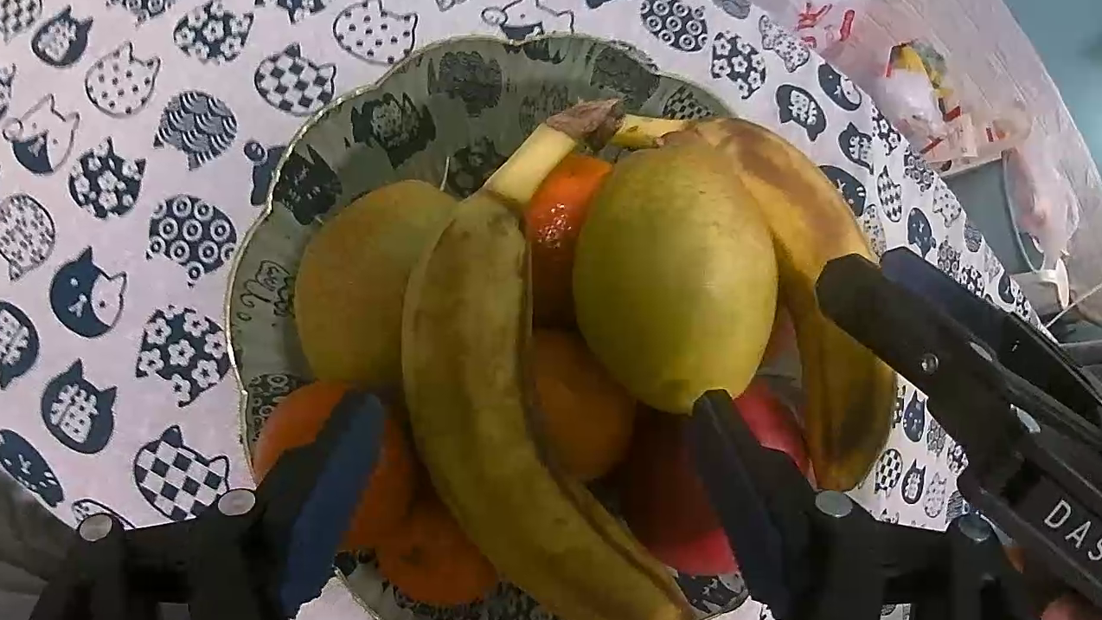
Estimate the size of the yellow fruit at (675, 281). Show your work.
True size ≈ 7.7 cm
Edges: (675, 145), (675, 412)
Apparent size = 412 - 145 = 267 px
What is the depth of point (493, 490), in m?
0.122
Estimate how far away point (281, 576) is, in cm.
6.4
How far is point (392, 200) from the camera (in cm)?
16.9
